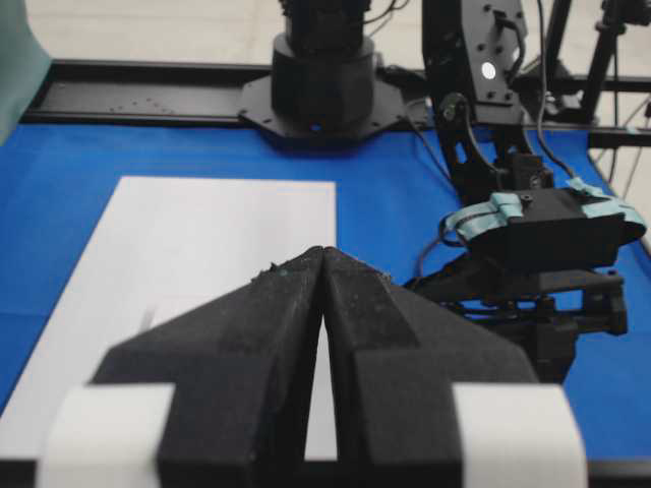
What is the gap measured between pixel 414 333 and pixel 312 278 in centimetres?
3.6

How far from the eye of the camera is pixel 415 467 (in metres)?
0.046

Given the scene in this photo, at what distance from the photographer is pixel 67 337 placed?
45.3 cm

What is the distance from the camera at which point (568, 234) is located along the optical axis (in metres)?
0.292

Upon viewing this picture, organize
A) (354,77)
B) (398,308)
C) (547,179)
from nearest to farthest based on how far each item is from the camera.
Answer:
(398,308)
(547,179)
(354,77)

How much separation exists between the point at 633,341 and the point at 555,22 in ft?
1.379

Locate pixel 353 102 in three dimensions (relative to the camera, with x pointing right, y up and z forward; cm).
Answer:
(4.2, 14.7, 69.0)

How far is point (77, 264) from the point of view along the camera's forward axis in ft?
1.685

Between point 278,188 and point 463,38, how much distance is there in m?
0.244

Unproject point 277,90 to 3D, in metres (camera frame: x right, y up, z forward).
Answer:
(-0.040, 0.163, 0.709)

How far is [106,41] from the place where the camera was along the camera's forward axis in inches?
99.97

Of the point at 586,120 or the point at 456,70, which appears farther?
the point at 586,120

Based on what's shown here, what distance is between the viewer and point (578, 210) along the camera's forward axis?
11.59 inches

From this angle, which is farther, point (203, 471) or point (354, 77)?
point (354, 77)

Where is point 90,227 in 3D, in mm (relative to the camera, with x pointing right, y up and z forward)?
(-195, 11, 564)

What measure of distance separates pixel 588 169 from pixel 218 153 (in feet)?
1.274

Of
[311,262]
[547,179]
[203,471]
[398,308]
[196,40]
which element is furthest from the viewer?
[196,40]

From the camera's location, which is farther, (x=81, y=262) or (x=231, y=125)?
(x=231, y=125)

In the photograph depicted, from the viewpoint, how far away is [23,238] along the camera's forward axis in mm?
548

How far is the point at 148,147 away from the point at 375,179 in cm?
23.9

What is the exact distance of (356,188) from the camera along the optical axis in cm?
62.5

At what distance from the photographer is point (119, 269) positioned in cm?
50.9

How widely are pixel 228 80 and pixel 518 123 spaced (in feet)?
1.643
